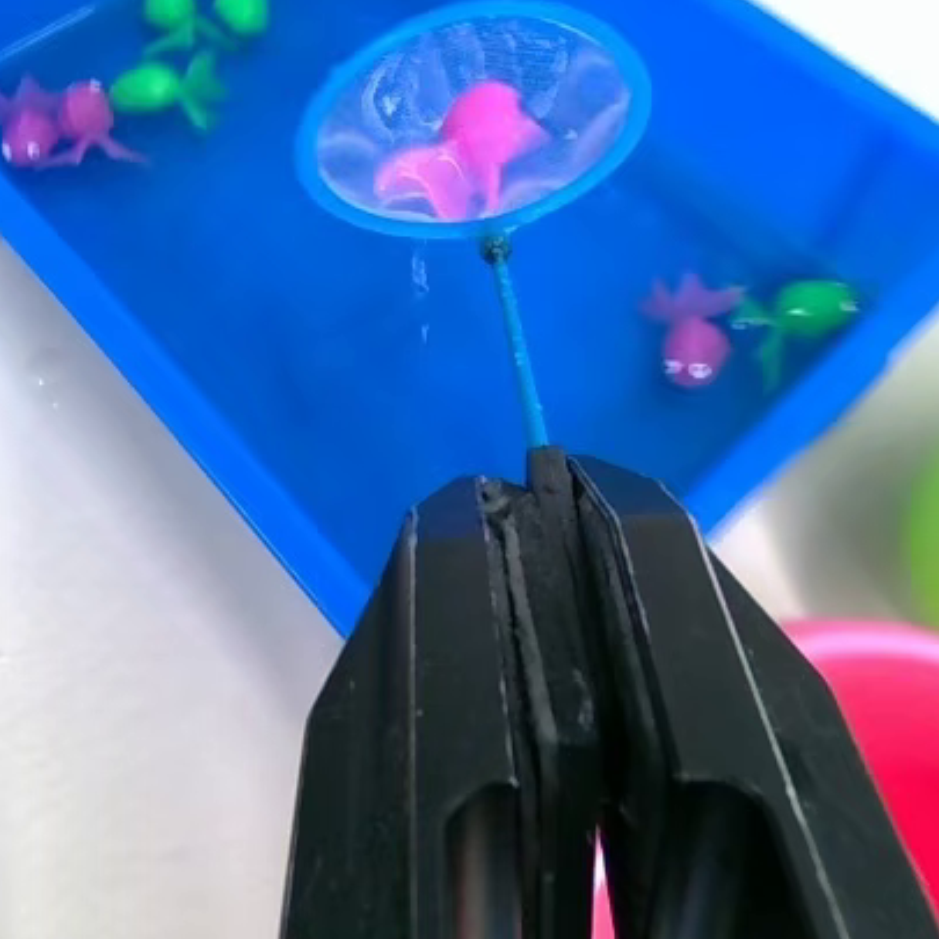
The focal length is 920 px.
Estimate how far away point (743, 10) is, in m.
0.255
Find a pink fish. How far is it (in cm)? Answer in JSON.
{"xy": [694, 348], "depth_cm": 25.5}
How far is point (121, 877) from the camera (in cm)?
22.6
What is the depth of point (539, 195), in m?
0.196
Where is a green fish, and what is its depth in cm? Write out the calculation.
Pixel: (149, 89)
Edges: (114, 106), (224, 88)
Size in the image = √((224 - 114)² + (106 - 88)²) = 111 px
True size ≈ 3.7 cm
Distance = focal length × true size / size in the image = 920 × 3.7 / 111 = 30.7 cm
